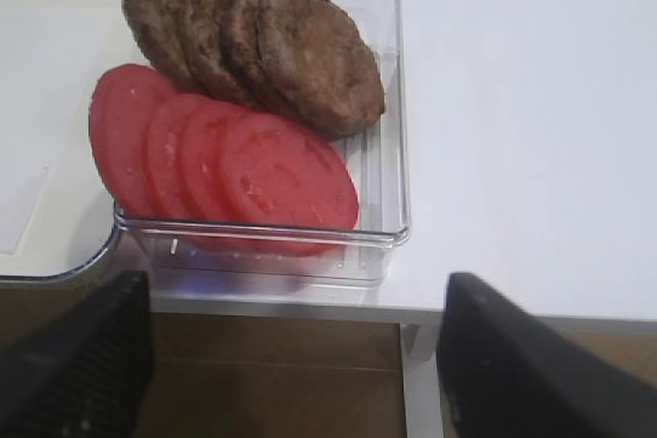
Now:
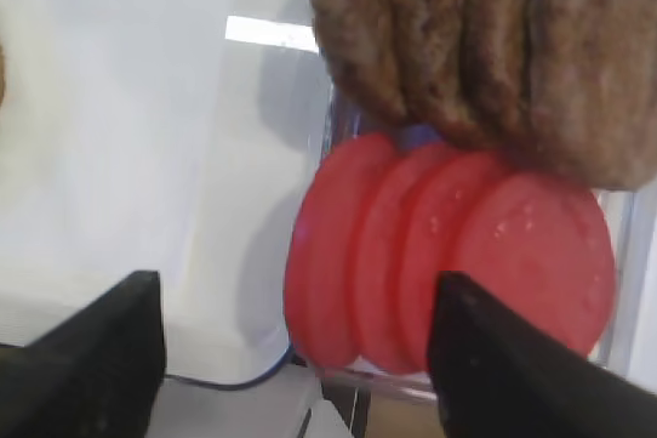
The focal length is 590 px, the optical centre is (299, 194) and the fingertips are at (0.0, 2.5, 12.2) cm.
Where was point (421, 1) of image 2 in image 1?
[189, 5]
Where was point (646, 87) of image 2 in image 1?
[341, 73]
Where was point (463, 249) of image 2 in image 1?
[230, 146]
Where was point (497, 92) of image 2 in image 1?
[239, 50]
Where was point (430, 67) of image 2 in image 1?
[198, 36]
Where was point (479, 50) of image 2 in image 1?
[227, 32]
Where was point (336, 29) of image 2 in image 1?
[135, 4]
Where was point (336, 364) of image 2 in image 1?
[142, 214]
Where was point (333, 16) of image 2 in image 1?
out of view
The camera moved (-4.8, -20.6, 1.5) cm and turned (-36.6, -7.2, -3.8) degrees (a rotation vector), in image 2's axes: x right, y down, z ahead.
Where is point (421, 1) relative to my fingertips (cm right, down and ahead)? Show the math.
In image 1: (189, 5)
Lens distortion: small
With the camera's turn undone = (189, 5) rotated by (36.6, 7.2, 3.8) degrees = (261, -627)
Shift in y = -627 - 1 = -628 px
Pixels from centre = -627 - 194 = -821 px
Depth = (focal length * move down - pixels from centre * move ahead) / shift = (590 * (-20.6) - (-821) * 1.5) / (-628) = (-12154 - (-1231.5)) / (-628) = -10922.5 / (-628) = 17.4 cm
Right of the camera = (x - centre x) * depth / focal length = (421 - 299) * 17.4 / 590 = 3.6 cm
Down from the camera = (y - centre y) * depth / focal length = (1 - 194) * 17.4 / 590 = -5.7 cm
Offset = (right, down, depth) - fingertips = (3.6, -5.7, 17.4) - (0.0, 2.5, 12.2) = (3.6, -8.2, 5.2) cm
Between the fingers? no
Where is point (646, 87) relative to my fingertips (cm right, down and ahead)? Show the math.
In image 1: (341, 73)
Lens distortion: small
With the camera's turn undone = (341, 73) rotated by (36.6, 7.2, 3.8) degrees = (487, -468)
Shift in y = -468 - 87 = -555 px
Pixels from centre = -468 - 194 = -662 px
Depth = (focal length * move down - pixels from centre * move ahead) / shift = (590 * (-20.6) - (-662) * 1.5) / (-555) = (-12154 - (-993)) / (-555) = -11161 / (-555) = 20.1 cm
Right of the camera = (x - centre x) * depth / focal length = (646 - 299) * 20.1 / 590 = 11.8 cm
Down from the camera = (y - centre y) * depth / focal length = (87 - 194) * 20.1 / 590 = -3.6 cm
Offset = (right, down, depth) - fingertips = (11.8, -3.6, 20.1) - (0.0, 2.5, 12.2) = (11.8, -6.1, 7.9) cm
Between the fingers? no
